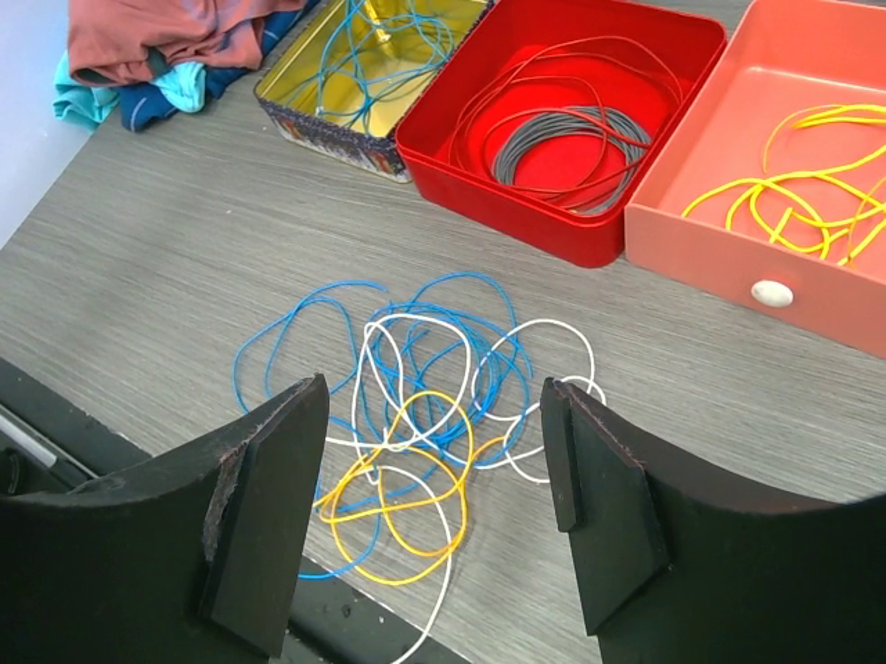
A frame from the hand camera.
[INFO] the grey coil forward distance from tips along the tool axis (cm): 32
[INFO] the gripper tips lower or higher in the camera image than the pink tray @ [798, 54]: lower
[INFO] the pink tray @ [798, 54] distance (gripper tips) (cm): 41
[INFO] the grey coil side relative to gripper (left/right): right
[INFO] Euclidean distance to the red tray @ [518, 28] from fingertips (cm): 43
